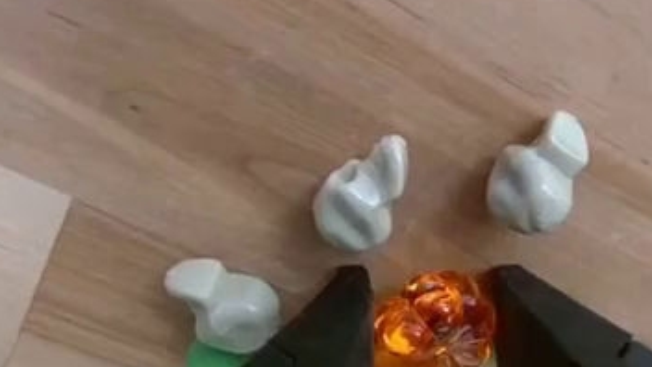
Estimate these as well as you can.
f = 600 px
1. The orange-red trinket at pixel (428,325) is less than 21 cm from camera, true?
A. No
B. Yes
B.
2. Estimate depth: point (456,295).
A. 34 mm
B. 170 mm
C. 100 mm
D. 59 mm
C.
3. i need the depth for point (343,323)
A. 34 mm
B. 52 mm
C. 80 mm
C.
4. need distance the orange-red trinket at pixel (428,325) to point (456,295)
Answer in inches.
0.3 in
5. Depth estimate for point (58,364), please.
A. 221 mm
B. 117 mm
B.
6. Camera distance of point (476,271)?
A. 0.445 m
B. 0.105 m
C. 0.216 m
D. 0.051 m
B.
